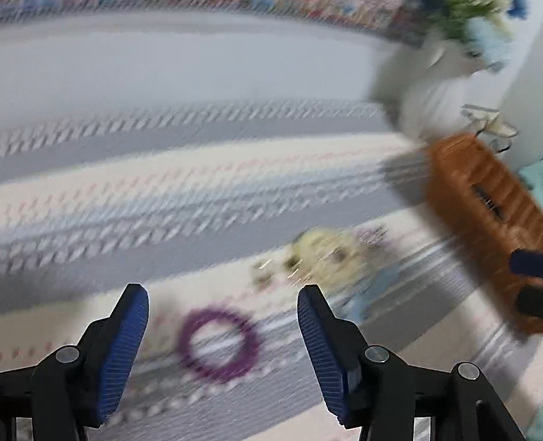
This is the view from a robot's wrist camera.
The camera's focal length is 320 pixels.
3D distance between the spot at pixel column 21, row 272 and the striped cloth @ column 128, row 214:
98 mm.
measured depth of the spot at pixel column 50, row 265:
192 mm.
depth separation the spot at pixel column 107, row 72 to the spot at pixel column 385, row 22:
109 mm.
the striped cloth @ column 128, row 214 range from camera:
239 mm.
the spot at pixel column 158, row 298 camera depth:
209 mm.
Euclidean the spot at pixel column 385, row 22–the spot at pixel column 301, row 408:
447 mm.
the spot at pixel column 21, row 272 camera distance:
181 mm.
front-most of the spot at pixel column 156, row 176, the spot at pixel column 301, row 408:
The spot at pixel column 301, row 408.
